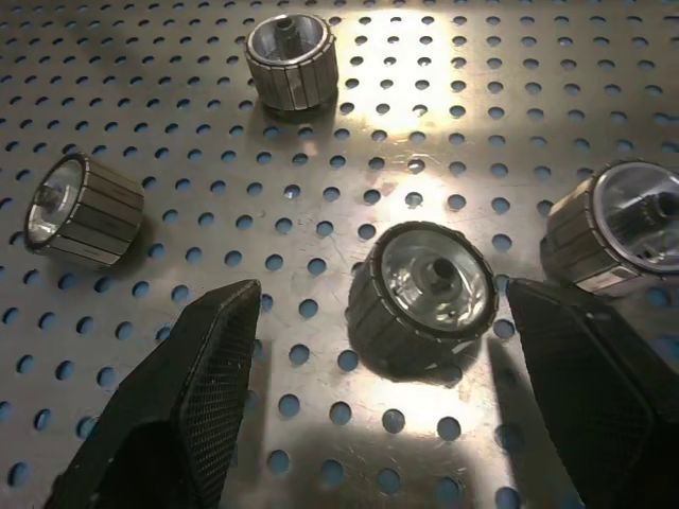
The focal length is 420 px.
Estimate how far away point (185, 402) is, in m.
0.06
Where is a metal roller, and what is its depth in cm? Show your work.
Position in the image: (83, 217)
Edges: (34, 194), (136, 233)
Apparent size = √((136 - 34)² + (233 - 194)²) = 109 px
Physical size ≈ 3.4 cm
Depth = focal length · physical size / apparent size = 420 · 3.4 / 109 = 13.1 cm
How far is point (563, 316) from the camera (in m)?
0.08
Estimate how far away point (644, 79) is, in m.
0.16
